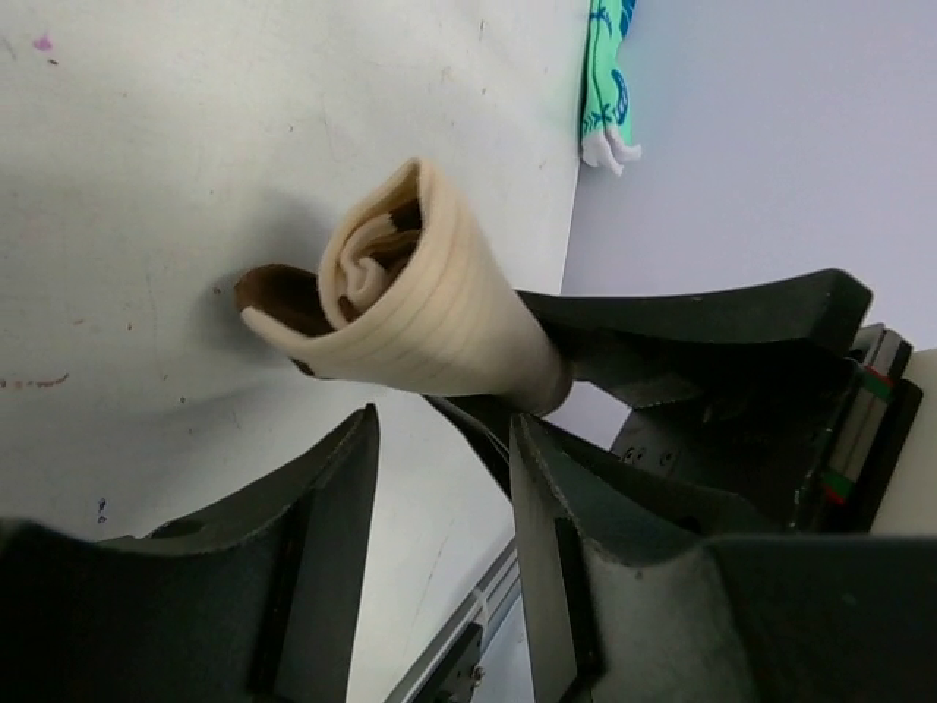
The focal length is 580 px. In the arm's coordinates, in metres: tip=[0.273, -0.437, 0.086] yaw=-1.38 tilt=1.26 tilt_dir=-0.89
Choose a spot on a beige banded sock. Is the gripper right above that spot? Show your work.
Beige banded sock: pixel (407, 308)
Going straight down, the gripper lands at: (443, 423)
Offset right in the image ≈ -0.014 m
Offset up in the image ≈ 0.036 m
Image right, in the arm's axes = (cos(yaw), sin(yaw)) = (cos(-1.38), sin(-1.38)) = (0.190, -0.982)
Image up, in the arm's axes = (-sin(yaw), cos(yaw)) = (0.982, 0.190)
Move = offset right * image right + offset up * image up = -0.014 * (0.190, -0.982) + 0.036 * (0.982, 0.190) = (0.033, 0.021) m
Target = tip + move = (0.273, -0.437) + (0.033, 0.021) = (0.306, -0.416) m
Distance to move = sqrt(0.033^2 + 0.021^2) = 0.039 m
Lined up (within 0.02 m)? 0.039 >= 0.02, so no
